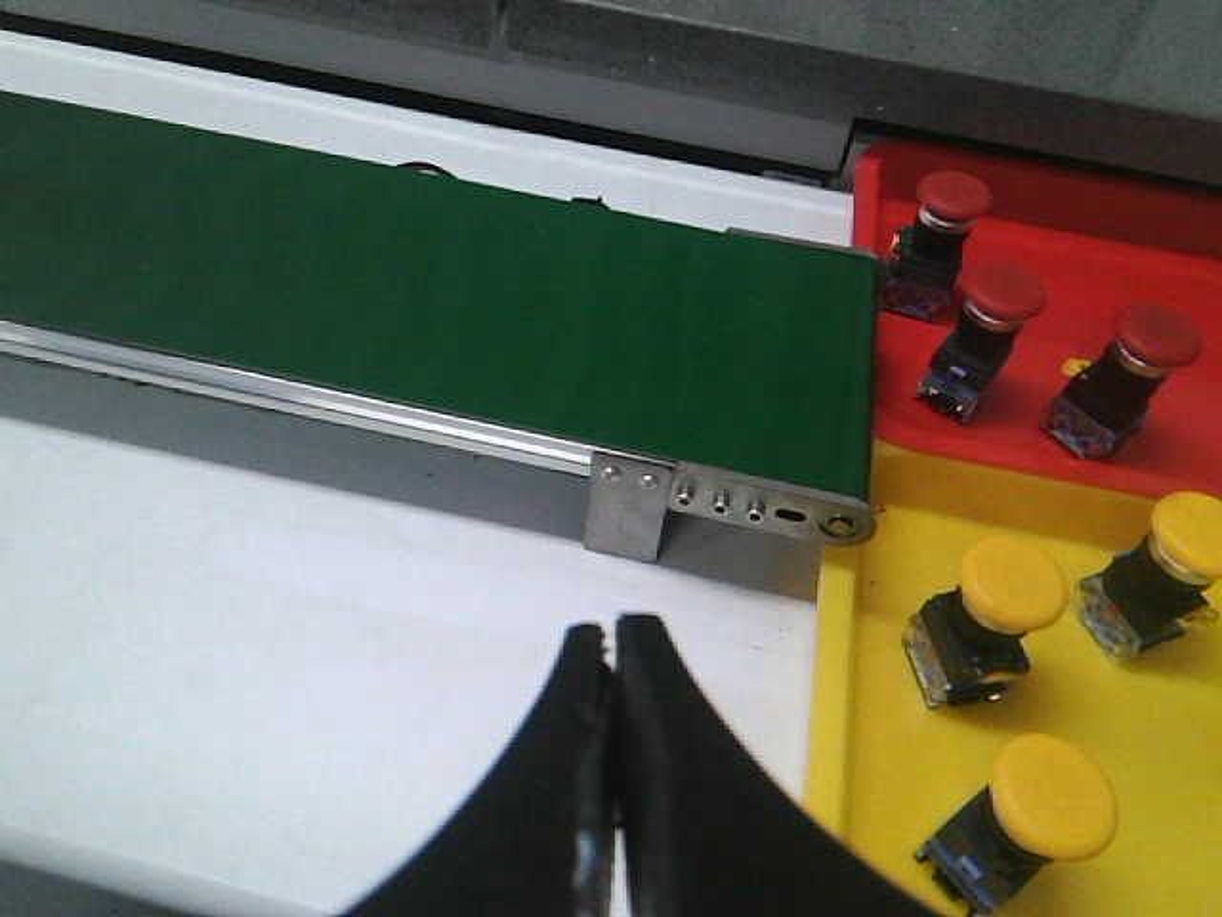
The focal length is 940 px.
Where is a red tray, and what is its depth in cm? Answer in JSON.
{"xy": [1110, 243], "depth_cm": 58.7}
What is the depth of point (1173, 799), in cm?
36.5
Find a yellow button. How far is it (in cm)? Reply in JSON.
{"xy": [1012, 583], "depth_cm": 33.3}
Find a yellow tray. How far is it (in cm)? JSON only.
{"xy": [898, 763], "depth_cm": 36.7}
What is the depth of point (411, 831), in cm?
34.1
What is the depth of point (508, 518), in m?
0.43
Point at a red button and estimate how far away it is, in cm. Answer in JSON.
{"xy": [1152, 333], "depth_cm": 41.9}
